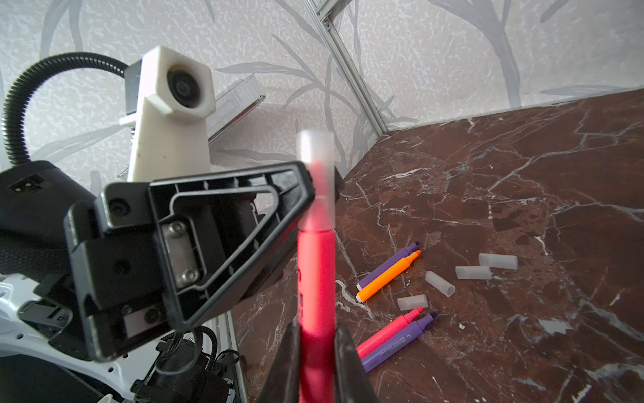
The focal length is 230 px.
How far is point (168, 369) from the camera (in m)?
0.319
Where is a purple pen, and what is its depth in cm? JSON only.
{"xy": [403, 252], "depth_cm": 36.9}
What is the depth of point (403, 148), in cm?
62.5
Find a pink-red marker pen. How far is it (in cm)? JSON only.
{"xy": [316, 147], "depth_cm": 8.5}
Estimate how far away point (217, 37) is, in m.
0.588
